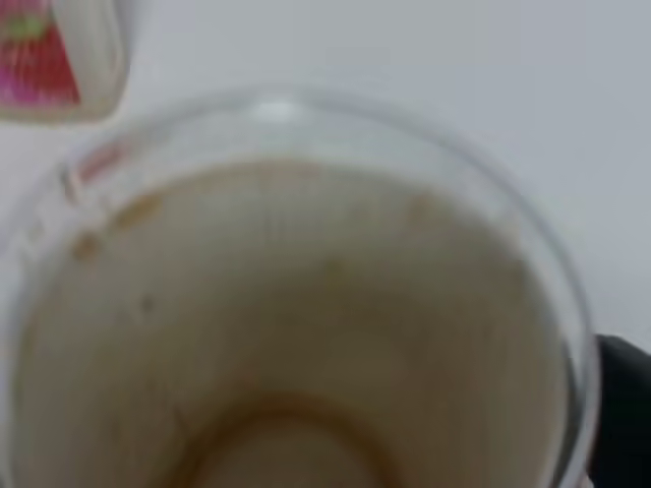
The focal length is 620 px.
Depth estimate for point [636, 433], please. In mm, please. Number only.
86
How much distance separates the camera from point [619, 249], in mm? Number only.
205
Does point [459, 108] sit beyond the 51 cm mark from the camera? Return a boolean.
False
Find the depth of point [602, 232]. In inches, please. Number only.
8.2
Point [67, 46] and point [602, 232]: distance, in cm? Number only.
19.0
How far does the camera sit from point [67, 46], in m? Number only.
0.211
